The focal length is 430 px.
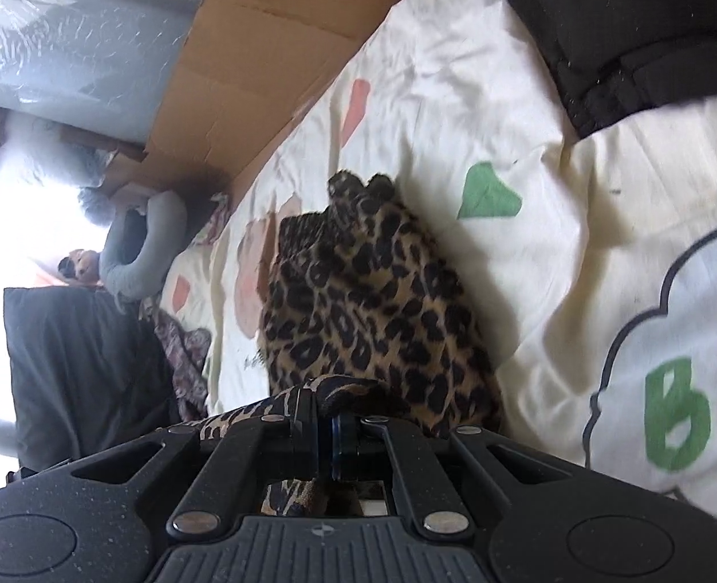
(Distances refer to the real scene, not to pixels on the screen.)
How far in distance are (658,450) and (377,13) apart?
51.2 centimetres

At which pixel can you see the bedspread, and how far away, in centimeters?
(559,208), 19.3 centimeters

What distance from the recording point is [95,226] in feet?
3.10

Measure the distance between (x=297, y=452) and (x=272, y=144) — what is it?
72.4 cm

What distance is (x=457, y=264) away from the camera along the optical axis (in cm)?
26.8

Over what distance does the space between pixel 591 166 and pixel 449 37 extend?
0.632 feet

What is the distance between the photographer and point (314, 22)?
454mm

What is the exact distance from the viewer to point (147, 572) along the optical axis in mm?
41

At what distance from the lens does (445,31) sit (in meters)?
0.31

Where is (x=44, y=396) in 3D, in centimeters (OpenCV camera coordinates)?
(-75.6, 25.4, 80.4)

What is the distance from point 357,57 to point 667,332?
1.478ft

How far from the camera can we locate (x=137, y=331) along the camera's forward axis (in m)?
0.92

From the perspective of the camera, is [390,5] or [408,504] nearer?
[408,504]

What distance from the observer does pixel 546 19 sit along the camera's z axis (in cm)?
20.3

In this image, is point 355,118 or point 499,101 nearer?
point 499,101

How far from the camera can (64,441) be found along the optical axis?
0.80 m

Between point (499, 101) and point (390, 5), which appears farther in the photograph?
point (390, 5)

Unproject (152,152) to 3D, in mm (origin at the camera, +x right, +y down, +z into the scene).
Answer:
(-431, -299, 794)
